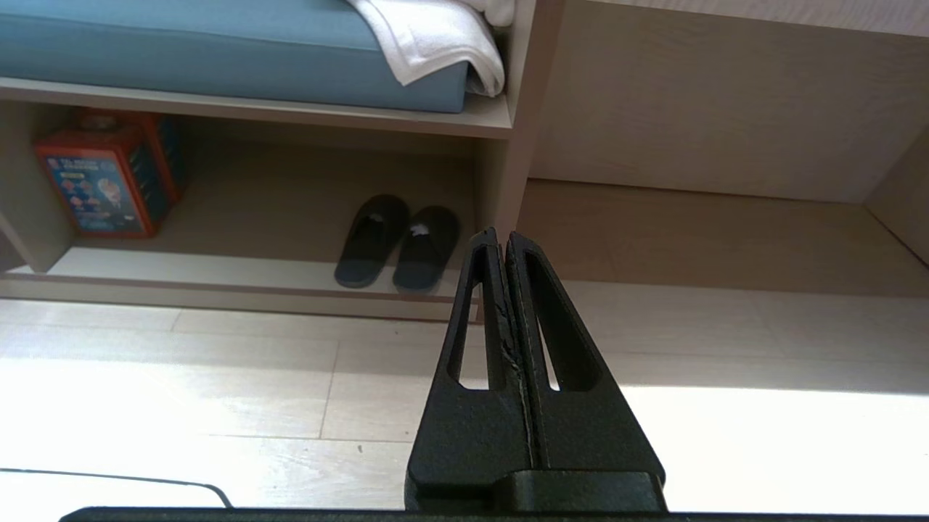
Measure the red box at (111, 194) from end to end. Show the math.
Real span: about 20.0 cm
Edges: (84, 130), (129, 236)
Apparent span = sqrt((129 - 84)^2 + (236 - 130)^2) = 115 px
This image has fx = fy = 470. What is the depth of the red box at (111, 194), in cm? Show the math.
Depth = focal length * real span / apparent span = 470 * 20.0 / 115 = 81.7 cm
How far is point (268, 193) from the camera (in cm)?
104.0
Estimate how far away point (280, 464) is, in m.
0.71
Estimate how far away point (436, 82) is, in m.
0.63
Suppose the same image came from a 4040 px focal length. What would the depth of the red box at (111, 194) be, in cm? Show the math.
Depth = focal length * real span / apparent span = 4040 * 20.0 / 115 = 702.6 cm
